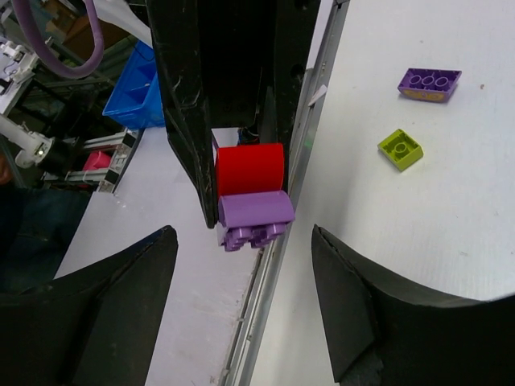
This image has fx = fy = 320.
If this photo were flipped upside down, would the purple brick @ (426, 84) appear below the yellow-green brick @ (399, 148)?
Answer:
yes
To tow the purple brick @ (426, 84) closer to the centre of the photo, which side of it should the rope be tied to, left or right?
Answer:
left
